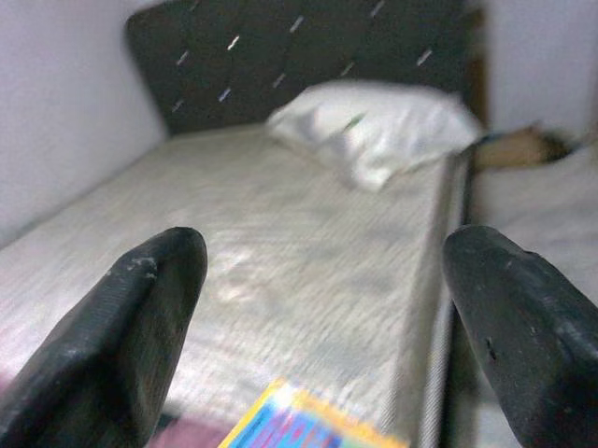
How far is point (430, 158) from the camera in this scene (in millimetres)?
920

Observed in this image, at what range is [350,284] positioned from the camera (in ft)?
2.085

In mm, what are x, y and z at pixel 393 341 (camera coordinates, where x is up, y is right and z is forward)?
(-162, 127, 527)

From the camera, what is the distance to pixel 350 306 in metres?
0.597

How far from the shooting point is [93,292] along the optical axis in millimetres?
65

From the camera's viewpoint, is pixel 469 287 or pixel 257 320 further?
pixel 257 320

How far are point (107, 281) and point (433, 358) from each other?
0.570 metres

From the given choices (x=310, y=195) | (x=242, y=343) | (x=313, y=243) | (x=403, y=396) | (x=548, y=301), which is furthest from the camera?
(x=310, y=195)

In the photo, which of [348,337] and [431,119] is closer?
[348,337]

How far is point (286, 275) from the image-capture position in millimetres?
696

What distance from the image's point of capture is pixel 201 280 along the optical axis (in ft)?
0.330

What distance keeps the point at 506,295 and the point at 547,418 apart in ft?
0.068

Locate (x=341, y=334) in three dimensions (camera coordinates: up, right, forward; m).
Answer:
(-0.161, 0.058, 0.557)

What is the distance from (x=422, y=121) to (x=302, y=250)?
452 mm

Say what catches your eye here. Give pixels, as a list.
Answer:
- headboard (299, 56)

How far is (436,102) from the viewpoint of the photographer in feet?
3.120

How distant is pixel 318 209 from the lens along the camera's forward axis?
86.3 centimetres

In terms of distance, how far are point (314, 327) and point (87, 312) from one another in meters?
0.541
